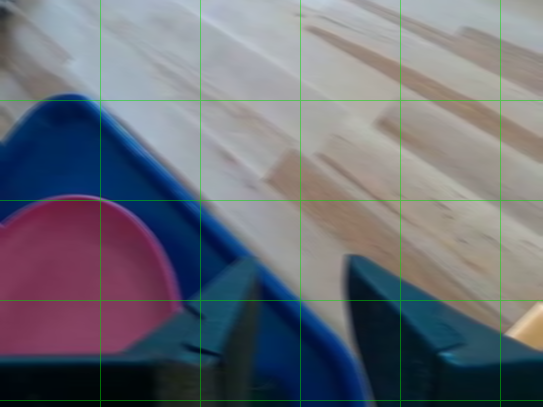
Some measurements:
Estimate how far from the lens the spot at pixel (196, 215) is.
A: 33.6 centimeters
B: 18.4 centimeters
A: 33.6 centimeters
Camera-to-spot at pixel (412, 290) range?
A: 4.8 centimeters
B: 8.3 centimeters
B: 8.3 centimeters
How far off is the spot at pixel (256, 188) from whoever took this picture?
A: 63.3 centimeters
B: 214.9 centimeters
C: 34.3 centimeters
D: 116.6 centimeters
C: 34.3 centimeters
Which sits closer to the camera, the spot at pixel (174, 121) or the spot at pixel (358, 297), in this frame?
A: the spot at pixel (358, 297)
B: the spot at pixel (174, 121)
A: the spot at pixel (358, 297)
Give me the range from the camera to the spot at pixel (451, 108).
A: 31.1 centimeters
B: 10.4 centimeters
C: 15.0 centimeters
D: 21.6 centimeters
A: 31.1 centimeters
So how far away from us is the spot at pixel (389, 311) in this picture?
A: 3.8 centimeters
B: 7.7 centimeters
B: 7.7 centimeters
